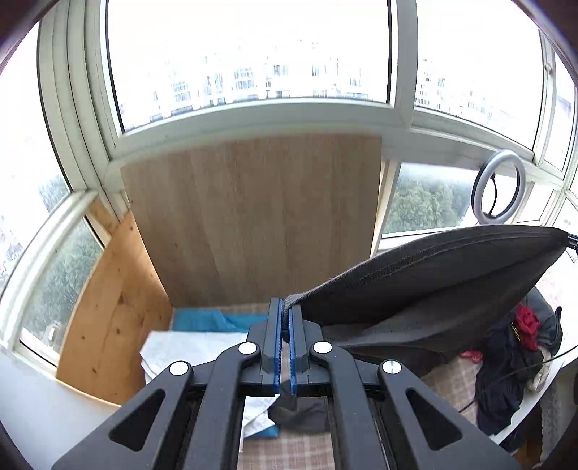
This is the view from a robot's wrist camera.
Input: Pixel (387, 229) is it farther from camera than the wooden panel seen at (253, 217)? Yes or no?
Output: Yes
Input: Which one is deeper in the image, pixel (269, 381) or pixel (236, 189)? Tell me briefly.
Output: Pixel (236, 189).
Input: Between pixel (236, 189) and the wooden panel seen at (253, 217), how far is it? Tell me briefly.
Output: 7.0 centimeters
